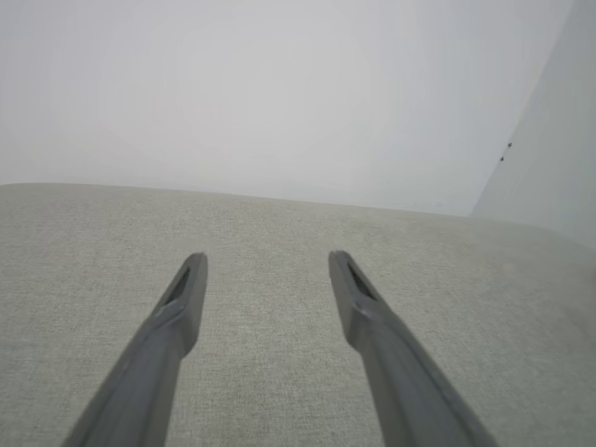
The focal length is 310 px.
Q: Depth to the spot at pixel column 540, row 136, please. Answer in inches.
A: Roughly 29.3in.
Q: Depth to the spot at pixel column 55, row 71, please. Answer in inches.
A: Roughly 18.6in.
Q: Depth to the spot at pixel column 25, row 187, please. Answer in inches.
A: Roughly 16.0in.
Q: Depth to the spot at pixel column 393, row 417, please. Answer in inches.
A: Roughly 2.6in.
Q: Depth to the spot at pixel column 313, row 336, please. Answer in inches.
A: Roughly 10.3in.
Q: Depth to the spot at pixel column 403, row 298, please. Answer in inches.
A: Roughly 12.8in.
